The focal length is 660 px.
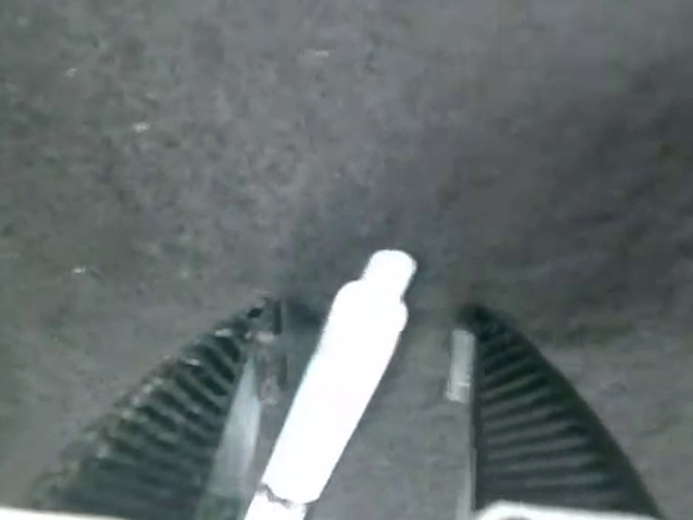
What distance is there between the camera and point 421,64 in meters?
0.089

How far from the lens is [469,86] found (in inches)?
3.54

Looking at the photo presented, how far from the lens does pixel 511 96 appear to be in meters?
0.090

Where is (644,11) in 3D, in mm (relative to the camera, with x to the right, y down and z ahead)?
(37, -31, 81)

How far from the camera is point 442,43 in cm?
8.7

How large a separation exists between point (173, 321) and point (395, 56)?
65 mm

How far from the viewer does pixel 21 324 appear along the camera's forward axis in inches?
5.09

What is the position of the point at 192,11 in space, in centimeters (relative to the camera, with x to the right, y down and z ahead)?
(-2.0, -3.3, 8.8)

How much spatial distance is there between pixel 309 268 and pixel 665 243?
5.6 cm

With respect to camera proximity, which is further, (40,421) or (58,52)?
(40,421)

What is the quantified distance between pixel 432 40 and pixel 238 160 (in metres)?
0.034

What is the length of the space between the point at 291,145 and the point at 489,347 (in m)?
0.047

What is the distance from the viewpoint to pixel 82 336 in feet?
0.424

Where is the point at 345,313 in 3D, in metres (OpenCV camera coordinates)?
(0.000, 0.010, 0.118)

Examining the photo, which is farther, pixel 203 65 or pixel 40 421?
pixel 40 421

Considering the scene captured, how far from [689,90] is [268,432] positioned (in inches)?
3.99

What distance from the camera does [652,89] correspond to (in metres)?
0.087

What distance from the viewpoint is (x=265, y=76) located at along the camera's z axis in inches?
3.64

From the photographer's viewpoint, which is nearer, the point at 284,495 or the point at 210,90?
the point at 210,90

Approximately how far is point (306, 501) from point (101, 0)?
0.356ft

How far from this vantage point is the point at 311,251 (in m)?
0.110
